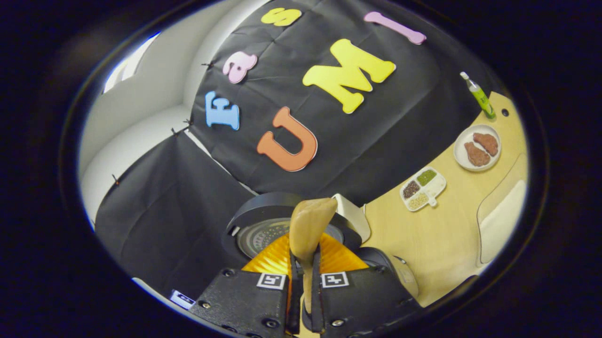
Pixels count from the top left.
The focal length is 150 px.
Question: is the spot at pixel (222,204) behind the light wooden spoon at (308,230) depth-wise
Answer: Yes

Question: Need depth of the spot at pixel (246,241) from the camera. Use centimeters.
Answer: Roughly 19.9 cm

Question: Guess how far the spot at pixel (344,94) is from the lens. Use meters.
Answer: Roughly 0.537 m

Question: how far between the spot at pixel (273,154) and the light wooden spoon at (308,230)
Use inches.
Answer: Roughly 28.5 in

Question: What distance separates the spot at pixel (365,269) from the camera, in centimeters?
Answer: Roughly 6.2 cm

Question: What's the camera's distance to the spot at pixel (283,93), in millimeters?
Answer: Roughly 623 mm

